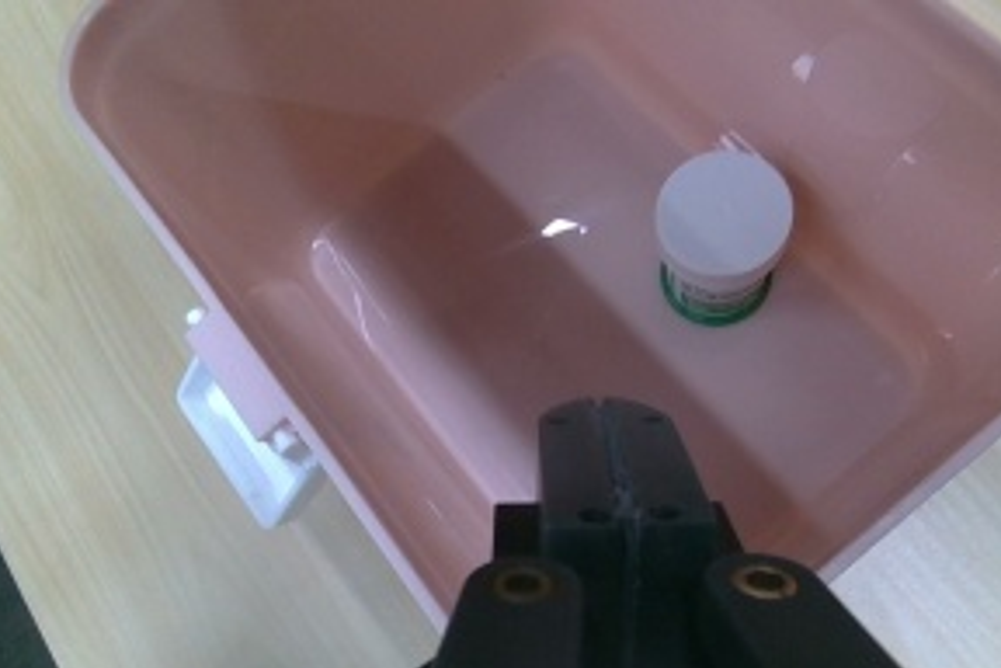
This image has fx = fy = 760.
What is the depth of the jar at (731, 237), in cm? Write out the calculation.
Actual size ≈ 3.9 cm
Edges: (657, 207), (779, 256)
Size in the image = √((779 − 657)² + (256 − 207)²) = 131 px
Depth = focal length × actual size ÷ size in the image = 760 × 3.9 ÷ 131 = 22.6 cm
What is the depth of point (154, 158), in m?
0.228
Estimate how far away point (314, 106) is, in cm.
26.6
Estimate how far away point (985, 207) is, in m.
0.202
